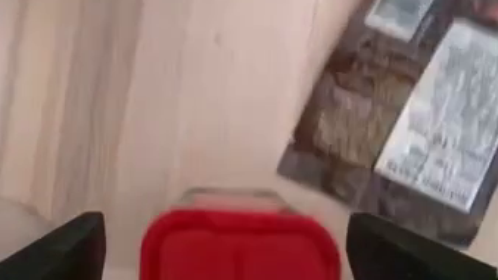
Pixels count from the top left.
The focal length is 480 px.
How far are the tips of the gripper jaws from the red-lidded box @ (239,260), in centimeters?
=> 0.7 cm.
